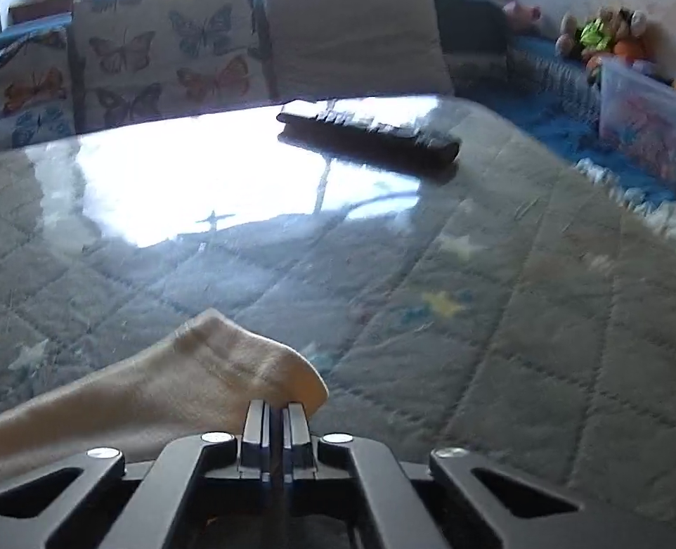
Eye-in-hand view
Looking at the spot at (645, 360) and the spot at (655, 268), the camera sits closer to the spot at (645, 360).
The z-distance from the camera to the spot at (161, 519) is 6 centimeters.
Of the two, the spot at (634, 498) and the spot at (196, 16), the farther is the spot at (196, 16).
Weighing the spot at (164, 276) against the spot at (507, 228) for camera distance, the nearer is the spot at (164, 276).
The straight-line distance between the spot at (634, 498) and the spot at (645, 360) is 8 centimeters.
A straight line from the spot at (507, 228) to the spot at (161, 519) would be 30 centimeters long.
